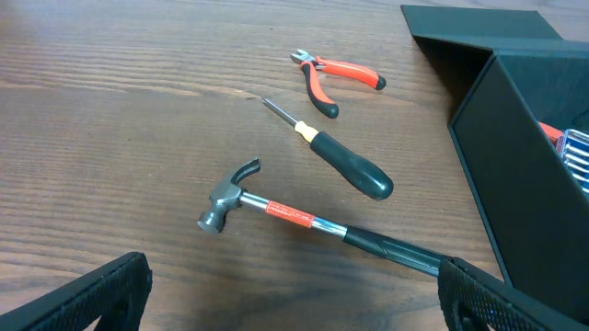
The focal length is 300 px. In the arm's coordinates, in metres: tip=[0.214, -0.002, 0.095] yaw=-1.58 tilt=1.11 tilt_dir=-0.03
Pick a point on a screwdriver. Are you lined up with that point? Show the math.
Screwdriver: pixel (359, 170)
Where the gripper would land, going straight down: (289, 328)
Gap right in the picture ≈ 0.051 m
Gap up in the picture ≈ 0.107 m
Picture right, in the arm's axes = (cos(yaw), sin(yaw)) = (cos(-1.58), sin(-1.58)) = (-0.009, -1.000)
Picture up, in the arm's axes = (-sin(yaw), cos(yaw)) = (1.000, -0.009)
Move = gap right × picture right + gap up × picture up = 0.051 × (-0.009, -1.000) + 0.107 × (1.000, -0.009) = (0.107, -0.052) m
Goal = tip + move = (0.214, -0.002) + (0.107, -0.052) = (0.321, -0.054) m
Distance to move = √(0.107² + (-0.052)²) = 0.119 m
Lined up (within 0.02 m)? 0.119 ≥ 0.02, so no
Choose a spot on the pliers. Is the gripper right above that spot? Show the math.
Pliers: pixel (314, 63)
Where the gripper would land, going straight down: (289, 328)
Gap right in the picture ≈ 0.021 m
Gap up in the picture ≈ 0.253 m
Picture right, in the arm's axes = (cos(yaw), sin(yaw)) = (cos(-1.58), sin(-1.58)) = (-0.009, -1.000)
Picture up, in the arm's axes = (-sin(yaw), cos(yaw)) = (1.000, -0.009)
Move = gap right × picture right + gap up × picture up = 0.021 × (-0.009, -1.000) + 0.253 × (1.000, -0.009) = (0.253, -0.023) m
Goal = tip + move = (0.214, -0.002) + (0.253, -0.023) = (0.467, -0.025) m
Distance to move = √(0.253² + (-0.023)²) = 0.254 m
Lined up (within 0.02 m)? 0.254 ≥ 0.02, so no
